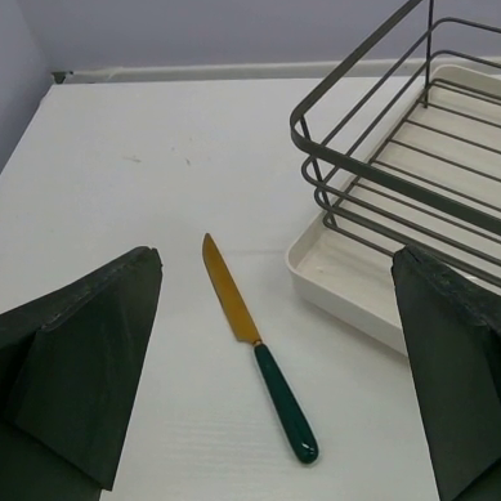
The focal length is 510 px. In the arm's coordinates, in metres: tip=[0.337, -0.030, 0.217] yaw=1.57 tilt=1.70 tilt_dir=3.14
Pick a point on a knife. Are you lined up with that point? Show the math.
Knife: at (298, 430)
Going straight down, the gripper lands at: (300, 479)
Gap right in the image ≈ 0.000 m
Gap up in the image ≈ 0.024 m
Image right, in the arm's axes = (cos(yaw), sin(yaw)) = (cos(1.57), sin(1.57)) = (0.001, 1.000)
Image up, in the arm's axes = (-sin(yaw), cos(yaw)) = (-1.000, 0.001)
Move = gap right · image right + gap up · image up = 0.000 · (0.001, 1.000) + 0.024 · (-1.000, 0.001) = (-0.024, 0.000) m
Goal = tip + move = (0.337, -0.030) + (-0.024, 0.000) = (0.313, -0.030) m
Length of the move = √((-0.024)² + 0.000²) = 0.024 m
Lined up (within 0.02 m)? 0.024 ≥ 0.02, so no
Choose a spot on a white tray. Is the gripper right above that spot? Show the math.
White tray: at (338, 272)
Going straight down, the gripper lands at: (300, 479)
Gap right in the image ≈ 0.029 m
Gap up in the image ≈ 0.128 m
Image right, in the arm's axes = (cos(yaw), sin(yaw)) = (cos(1.57), sin(1.57)) = (0.001, 1.000)
Image up, in the arm's axes = (-sin(yaw), cos(yaw)) = (-1.000, 0.001)
Move = gap right · image right + gap up · image up = 0.029 · (0.001, 1.000) + 0.128 · (-1.000, 0.001) = (-0.128, 0.029) m
Goal = tip + move = (0.337, -0.030) + (-0.128, 0.029) = (0.209, -0.001) m
Length of the move = √((-0.128)² + 0.029²) = 0.131 m
Lined up (within 0.02 m)? 0.131 ≥ 0.02, so no
